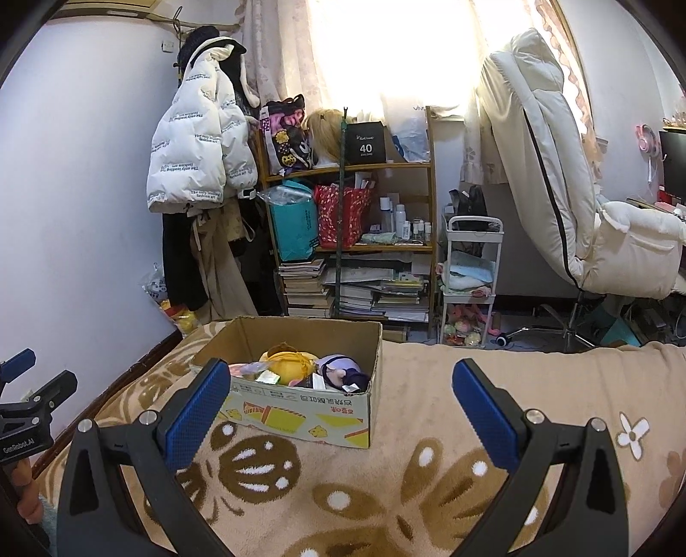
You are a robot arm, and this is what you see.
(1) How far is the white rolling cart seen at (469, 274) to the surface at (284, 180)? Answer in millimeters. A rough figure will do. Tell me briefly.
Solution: Just about 814 millimetres.
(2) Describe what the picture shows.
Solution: Gripper jaws with blue pads are in front of an open cardboard box of soft items on a blanket, with a crowded shelf, hanging clothes and a desk chair in the room behind.
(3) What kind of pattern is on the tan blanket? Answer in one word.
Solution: Floral
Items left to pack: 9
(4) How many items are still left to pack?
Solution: 9 items
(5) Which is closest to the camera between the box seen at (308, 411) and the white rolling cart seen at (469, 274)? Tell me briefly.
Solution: The box, I think.
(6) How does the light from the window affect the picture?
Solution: The window is so bright that it looks washed out to white.
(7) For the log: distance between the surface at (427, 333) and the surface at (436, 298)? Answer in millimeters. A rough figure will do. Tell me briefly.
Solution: I get 168 millimetres.
